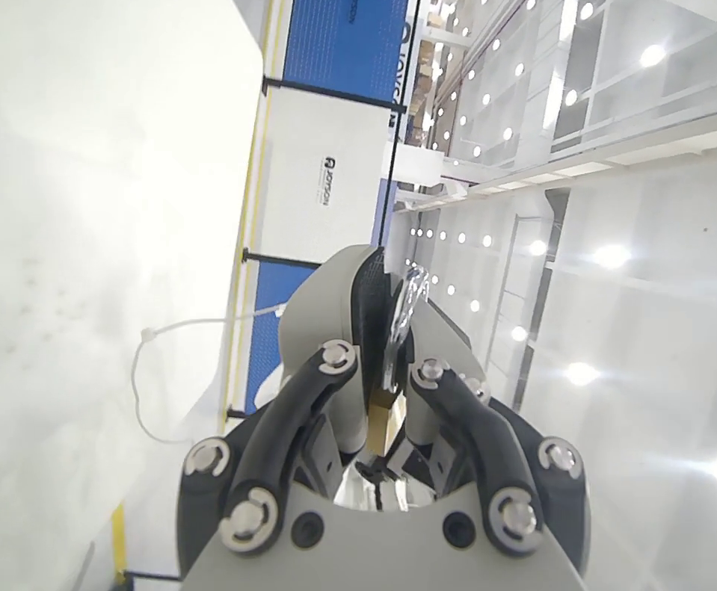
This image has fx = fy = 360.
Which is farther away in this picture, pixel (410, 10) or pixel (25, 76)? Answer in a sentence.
Comparing pixel (25, 76) and pixel (410, 10), the more distant object is pixel (410, 10).
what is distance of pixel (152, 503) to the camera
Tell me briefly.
The depth at pixel (152, 503) is 2.26 metres.
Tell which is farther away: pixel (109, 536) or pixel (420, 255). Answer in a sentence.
Checking pixel (109, 536) against pixel (420, 255), the farther from the camera turns out to be pixel (420, 255).
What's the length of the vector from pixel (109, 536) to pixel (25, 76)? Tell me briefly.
The distance separating pixel (109, 536) and pixel (25, 76) is roughly 2.31 metres.
